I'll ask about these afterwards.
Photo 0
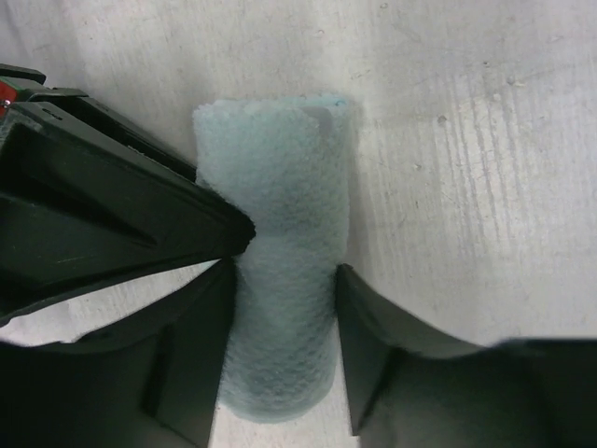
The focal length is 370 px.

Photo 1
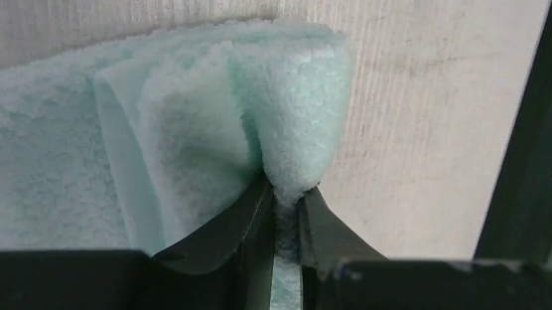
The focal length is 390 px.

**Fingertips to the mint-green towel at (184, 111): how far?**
5.2 cm

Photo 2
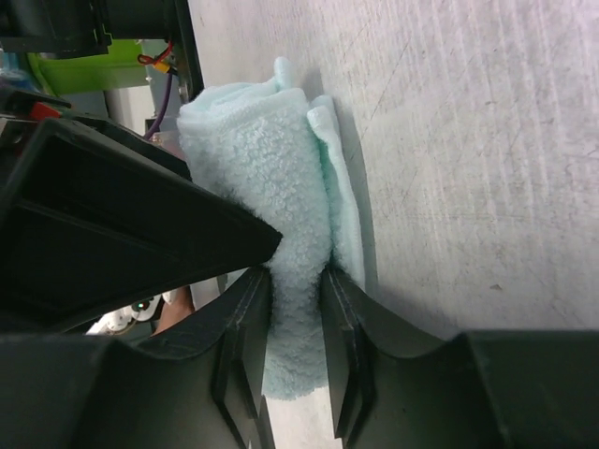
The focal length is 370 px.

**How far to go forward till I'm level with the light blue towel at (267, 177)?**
1.1 cm

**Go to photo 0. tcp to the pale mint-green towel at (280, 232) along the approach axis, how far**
0.5 cm

